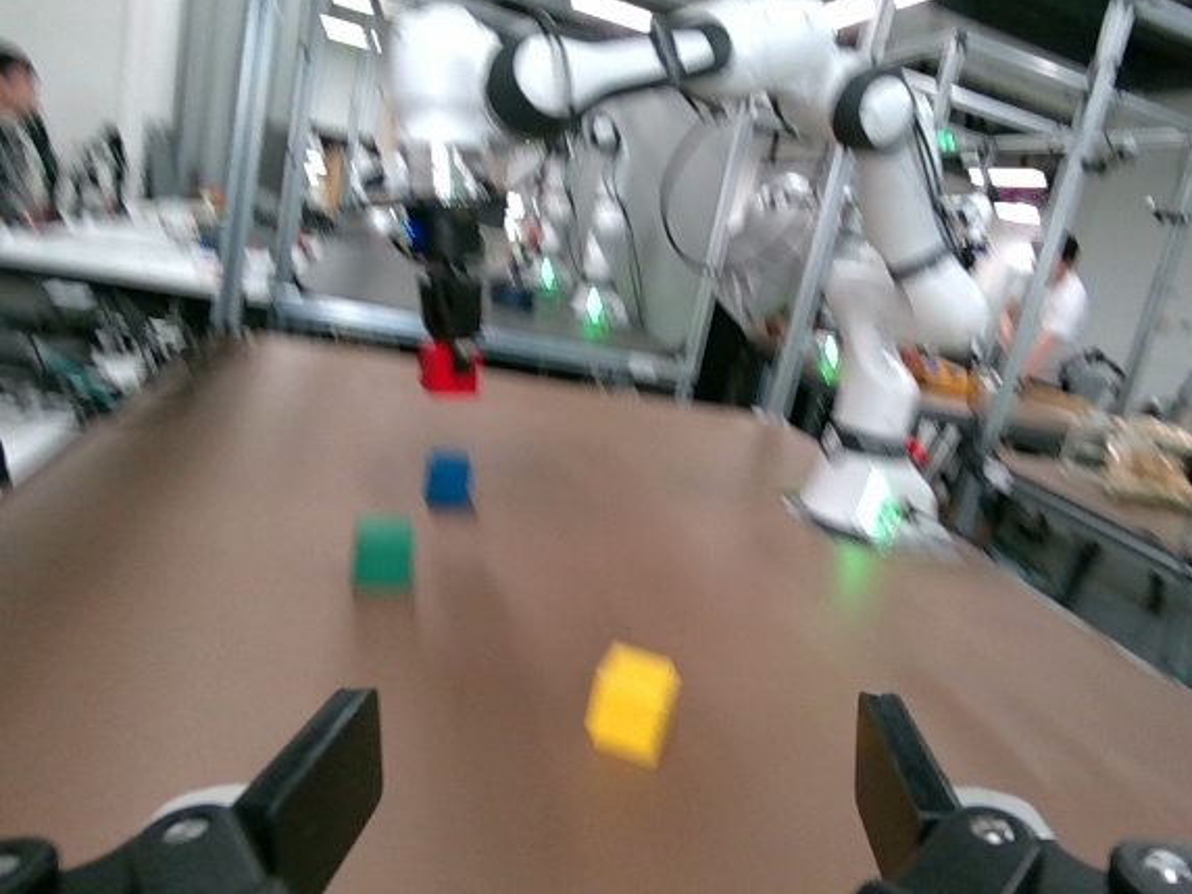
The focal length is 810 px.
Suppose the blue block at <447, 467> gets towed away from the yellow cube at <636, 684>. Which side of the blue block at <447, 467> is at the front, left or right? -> left
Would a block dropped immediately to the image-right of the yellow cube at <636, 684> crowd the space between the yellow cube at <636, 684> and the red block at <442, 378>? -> no
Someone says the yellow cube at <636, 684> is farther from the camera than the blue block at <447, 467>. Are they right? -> no
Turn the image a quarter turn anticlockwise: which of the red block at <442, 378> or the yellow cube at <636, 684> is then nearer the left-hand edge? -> the red block
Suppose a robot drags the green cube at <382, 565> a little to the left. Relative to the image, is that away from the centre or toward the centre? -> away from the centre
